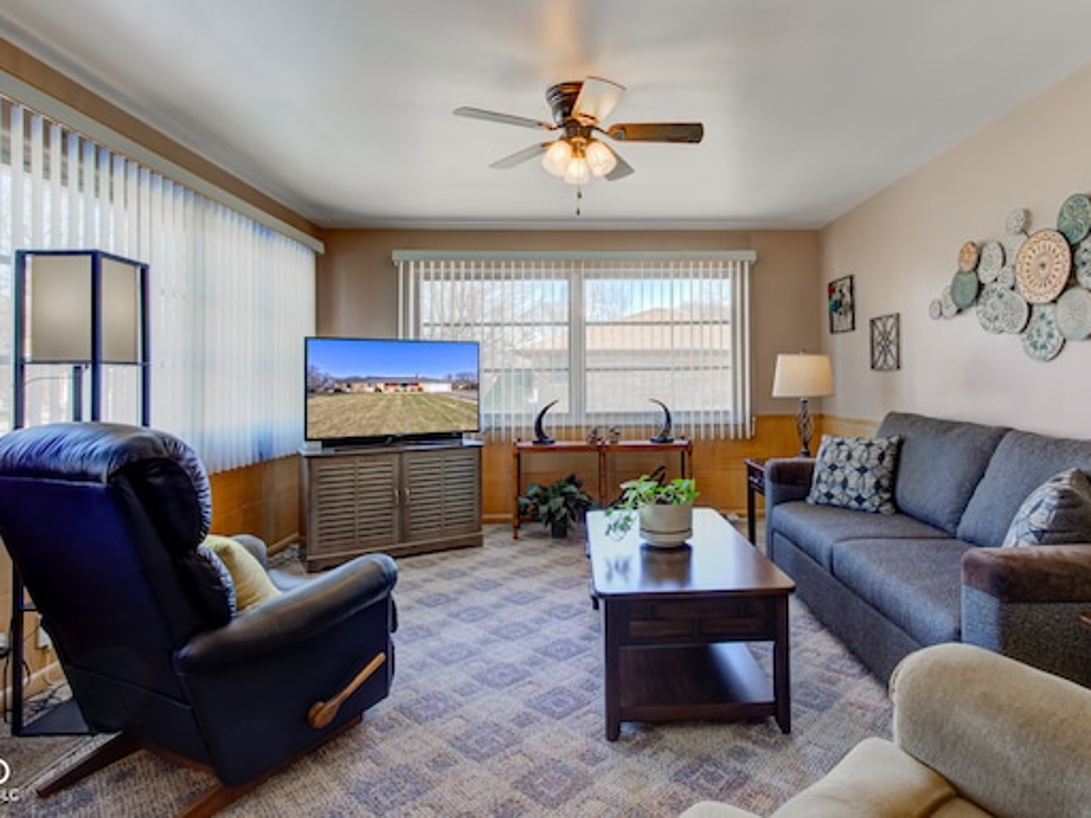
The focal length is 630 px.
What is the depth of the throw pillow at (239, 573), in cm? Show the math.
Edge pixels: (216, 534), (254, 606)
Physical size ≈ 24.3 cm
Size in the image = √((254 − 216)² + (606 − 534)²) = 81 px
Distance from the camera = focal length × physical size / size in the image = 630 × 24.3 / 81 = 189.0 cm
